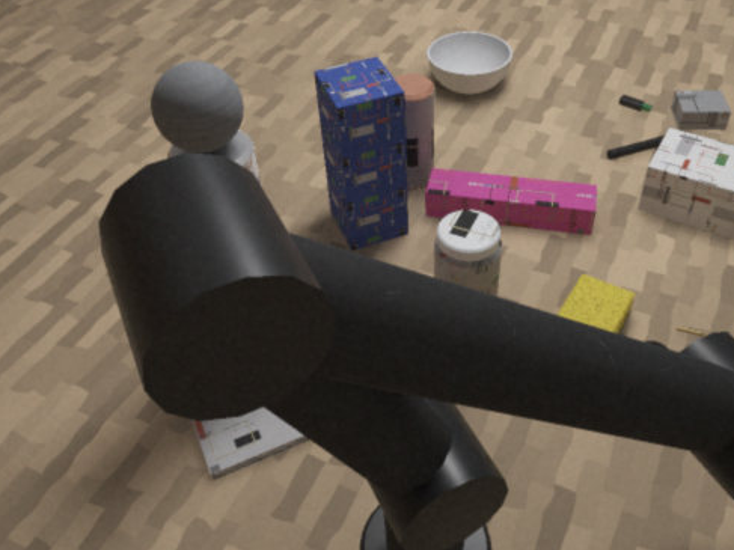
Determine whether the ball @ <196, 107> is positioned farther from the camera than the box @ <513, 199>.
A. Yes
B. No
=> B.
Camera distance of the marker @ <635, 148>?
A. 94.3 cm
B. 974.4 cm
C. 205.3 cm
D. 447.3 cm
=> A.
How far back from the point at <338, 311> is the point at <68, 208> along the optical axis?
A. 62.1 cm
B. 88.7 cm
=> A.
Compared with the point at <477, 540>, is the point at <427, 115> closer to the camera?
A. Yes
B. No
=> B.
